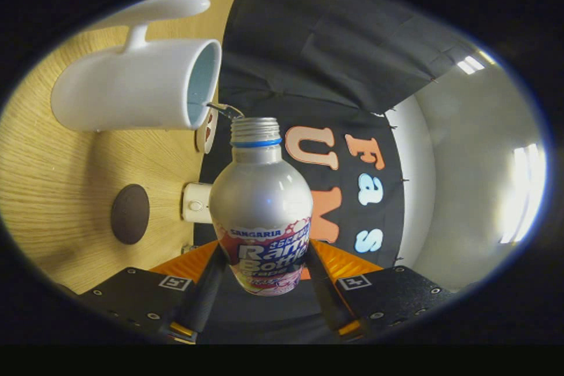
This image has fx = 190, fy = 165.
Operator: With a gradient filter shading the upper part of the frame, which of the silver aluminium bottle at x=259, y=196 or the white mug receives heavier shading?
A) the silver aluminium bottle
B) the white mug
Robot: B
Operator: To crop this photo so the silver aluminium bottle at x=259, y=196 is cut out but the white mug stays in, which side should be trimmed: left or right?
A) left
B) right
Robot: B
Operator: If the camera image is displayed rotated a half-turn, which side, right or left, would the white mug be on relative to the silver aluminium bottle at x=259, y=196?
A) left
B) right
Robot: B
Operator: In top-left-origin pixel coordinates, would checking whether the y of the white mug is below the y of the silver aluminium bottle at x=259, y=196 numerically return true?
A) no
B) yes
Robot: B
